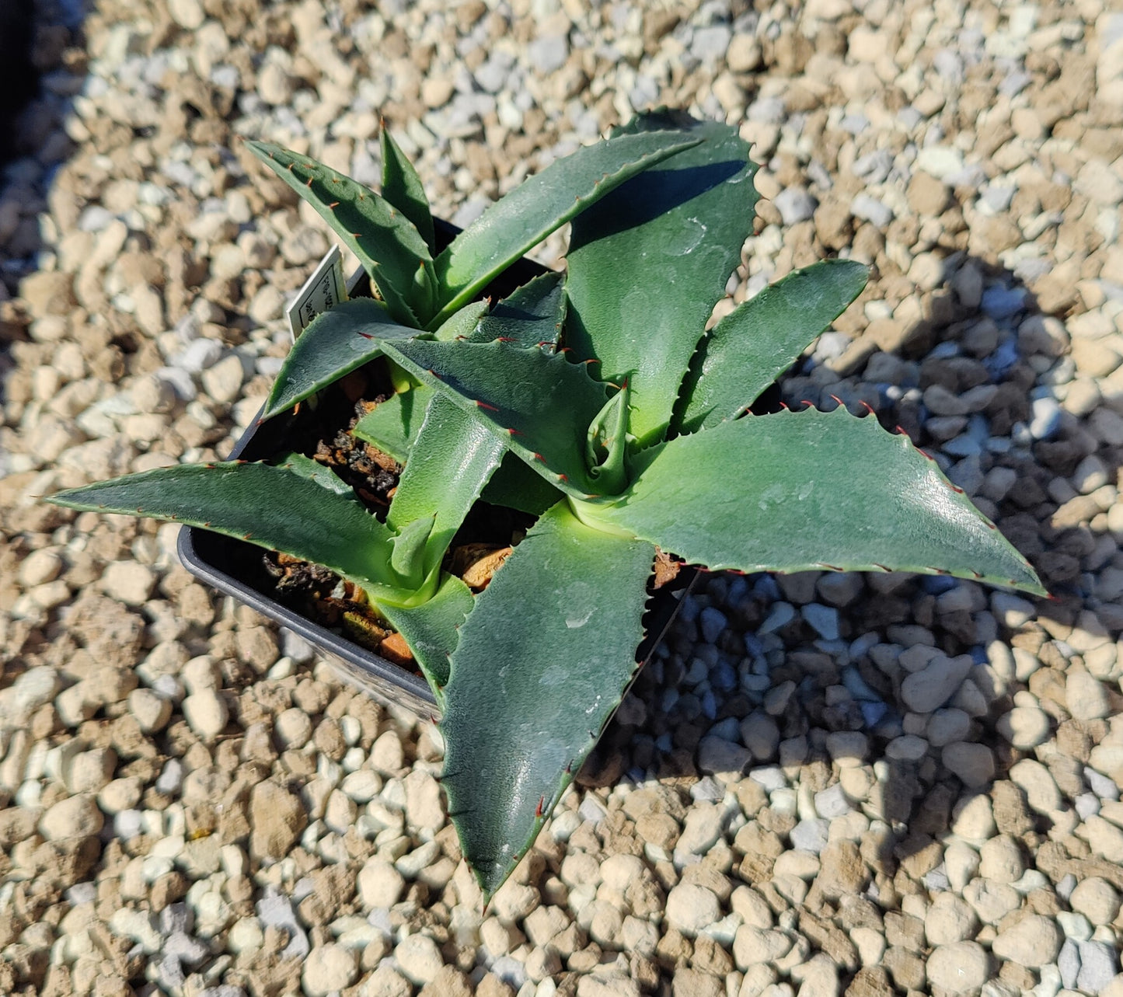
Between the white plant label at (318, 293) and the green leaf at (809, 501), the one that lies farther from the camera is the white plant label.
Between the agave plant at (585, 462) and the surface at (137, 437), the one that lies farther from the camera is the surface at (137, 437).
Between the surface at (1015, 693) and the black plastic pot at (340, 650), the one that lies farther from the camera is the surface at (1015, 693).
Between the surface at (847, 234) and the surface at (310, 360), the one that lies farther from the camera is the surface at (847, 234).
